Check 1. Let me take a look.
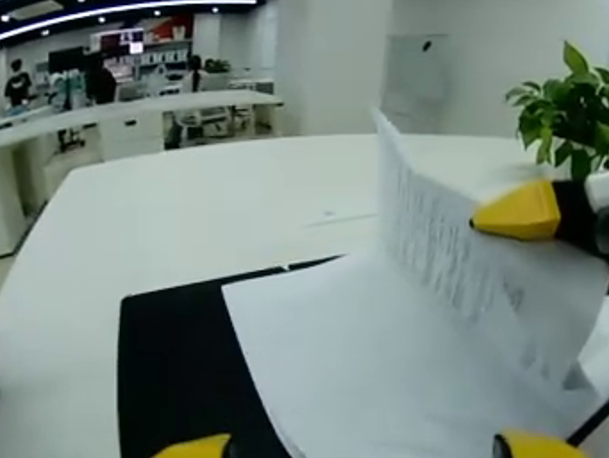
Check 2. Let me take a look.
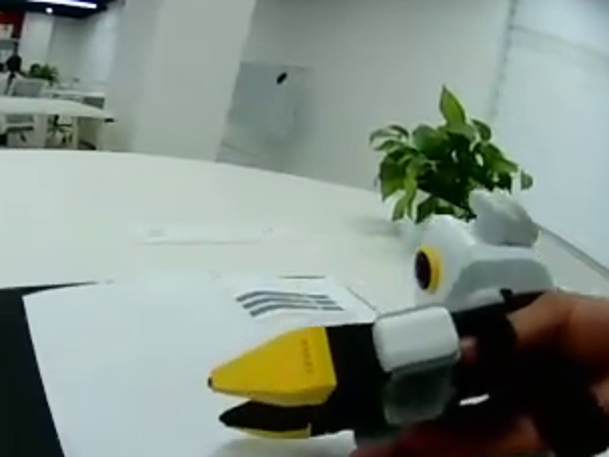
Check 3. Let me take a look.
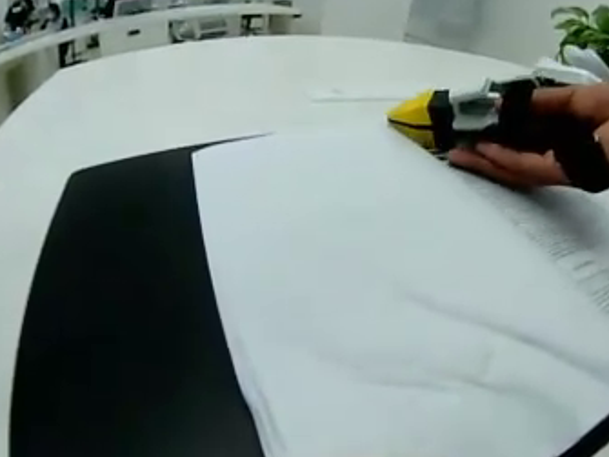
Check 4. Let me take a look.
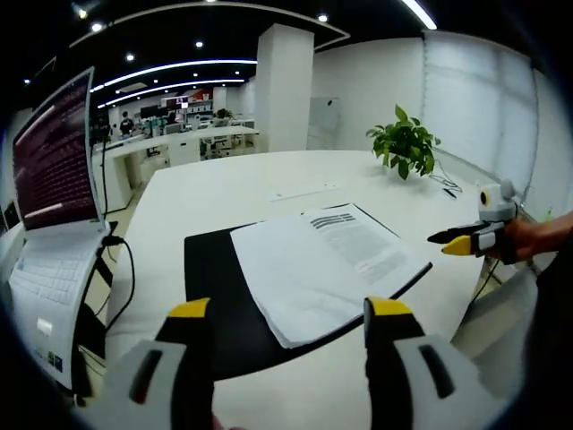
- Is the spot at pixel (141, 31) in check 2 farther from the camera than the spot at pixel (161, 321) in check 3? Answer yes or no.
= Yes
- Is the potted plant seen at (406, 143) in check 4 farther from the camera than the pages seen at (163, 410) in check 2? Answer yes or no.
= Yes
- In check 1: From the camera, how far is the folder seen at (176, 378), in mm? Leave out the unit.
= 270
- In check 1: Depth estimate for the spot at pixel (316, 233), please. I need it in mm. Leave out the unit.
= 509
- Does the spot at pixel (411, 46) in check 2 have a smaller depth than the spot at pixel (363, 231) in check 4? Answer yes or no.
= No
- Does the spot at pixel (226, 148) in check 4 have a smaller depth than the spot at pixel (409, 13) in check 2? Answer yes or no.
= No
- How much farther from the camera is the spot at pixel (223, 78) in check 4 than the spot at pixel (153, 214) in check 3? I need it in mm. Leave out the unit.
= 5058
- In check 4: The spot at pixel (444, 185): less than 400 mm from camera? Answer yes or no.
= No
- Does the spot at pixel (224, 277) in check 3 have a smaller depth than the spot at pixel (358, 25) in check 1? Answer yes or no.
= Yes
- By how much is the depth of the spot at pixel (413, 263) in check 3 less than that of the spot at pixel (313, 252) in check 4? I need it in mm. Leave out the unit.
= 179
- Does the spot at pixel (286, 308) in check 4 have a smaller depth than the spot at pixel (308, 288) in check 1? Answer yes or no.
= Yes
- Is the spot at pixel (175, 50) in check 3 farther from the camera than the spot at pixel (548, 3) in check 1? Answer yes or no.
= No
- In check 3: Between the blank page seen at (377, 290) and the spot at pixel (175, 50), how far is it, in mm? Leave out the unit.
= 808
